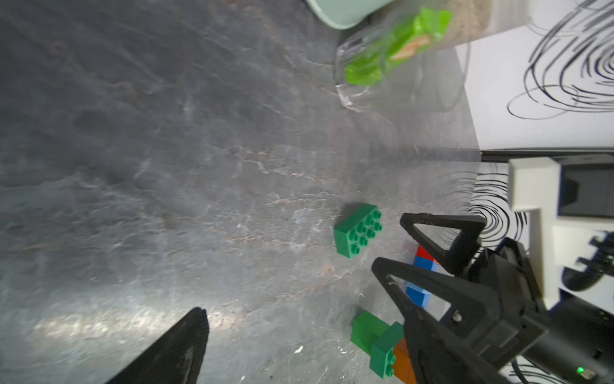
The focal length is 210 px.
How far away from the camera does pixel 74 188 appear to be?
101mm

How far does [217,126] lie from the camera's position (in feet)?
0.460

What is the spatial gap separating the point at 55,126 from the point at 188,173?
56mm

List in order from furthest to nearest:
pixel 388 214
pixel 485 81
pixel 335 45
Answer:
pixel 485 81
pixel 388 214
pixel 335 45

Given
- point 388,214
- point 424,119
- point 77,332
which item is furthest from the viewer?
point 424,119

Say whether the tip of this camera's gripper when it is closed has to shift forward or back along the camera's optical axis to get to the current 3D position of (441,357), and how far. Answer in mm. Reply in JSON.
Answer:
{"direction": "back", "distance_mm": 25}

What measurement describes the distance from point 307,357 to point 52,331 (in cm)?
21.4

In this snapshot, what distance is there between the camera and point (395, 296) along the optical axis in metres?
0.174

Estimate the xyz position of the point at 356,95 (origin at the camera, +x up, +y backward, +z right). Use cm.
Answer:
(8.9, -20.7, 5.0)

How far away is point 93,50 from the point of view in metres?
0.099

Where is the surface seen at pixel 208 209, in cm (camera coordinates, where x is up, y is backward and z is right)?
(-1.0, -14.3, -6.4)

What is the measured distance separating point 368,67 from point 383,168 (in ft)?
0.460

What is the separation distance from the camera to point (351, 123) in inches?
9.15

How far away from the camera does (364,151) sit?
256 mm

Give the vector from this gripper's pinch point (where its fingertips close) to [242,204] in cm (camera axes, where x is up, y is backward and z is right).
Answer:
(4.3, -6.4, -4.6)

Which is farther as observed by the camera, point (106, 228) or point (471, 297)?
point (471, 297)

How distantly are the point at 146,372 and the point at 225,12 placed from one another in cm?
17.0

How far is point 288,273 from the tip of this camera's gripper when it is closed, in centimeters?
10.8

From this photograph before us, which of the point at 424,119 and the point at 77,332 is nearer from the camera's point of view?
the point at 77,332

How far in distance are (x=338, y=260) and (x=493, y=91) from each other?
1.913 ft

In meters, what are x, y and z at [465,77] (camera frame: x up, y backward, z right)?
(0.251, -0.492, 0.369)

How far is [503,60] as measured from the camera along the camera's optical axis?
448 mm

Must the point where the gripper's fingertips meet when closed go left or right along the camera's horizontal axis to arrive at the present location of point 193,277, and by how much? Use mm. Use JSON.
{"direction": "left", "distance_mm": 74}

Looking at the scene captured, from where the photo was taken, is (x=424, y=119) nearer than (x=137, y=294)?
No

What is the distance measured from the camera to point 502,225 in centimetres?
67.0

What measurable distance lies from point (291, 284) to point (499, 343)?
0.493 ft

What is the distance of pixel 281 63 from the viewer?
0.166 m
